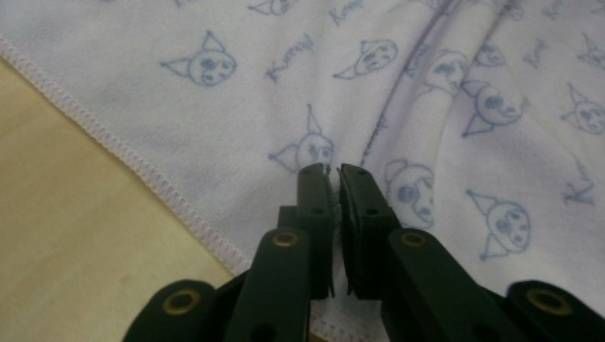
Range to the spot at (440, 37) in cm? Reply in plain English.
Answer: Somewhere near 16.9cm.
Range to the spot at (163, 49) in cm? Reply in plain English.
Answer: Somewhere near 13.6cm.
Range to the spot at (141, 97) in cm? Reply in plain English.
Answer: Somewhere near 12.1cm.
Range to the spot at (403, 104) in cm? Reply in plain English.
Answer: Somewhere near 14.3cm.
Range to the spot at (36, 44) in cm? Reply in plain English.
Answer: Somewhere near 12.5cm.
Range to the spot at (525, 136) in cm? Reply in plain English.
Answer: Somewhere near 14.6cm.
